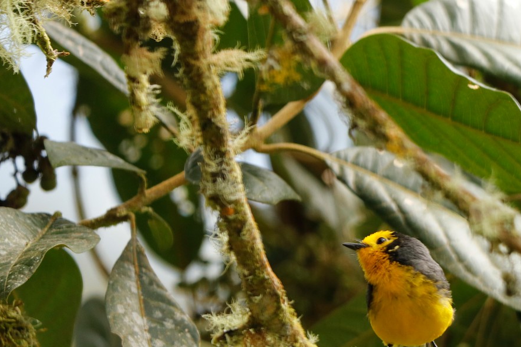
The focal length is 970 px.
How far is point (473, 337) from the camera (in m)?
0.62
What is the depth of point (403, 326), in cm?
53.4
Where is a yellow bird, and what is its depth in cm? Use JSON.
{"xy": [404, 289], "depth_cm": 55.1}
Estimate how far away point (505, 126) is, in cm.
50.4
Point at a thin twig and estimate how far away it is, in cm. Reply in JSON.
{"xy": [135, 203], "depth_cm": 51.2}
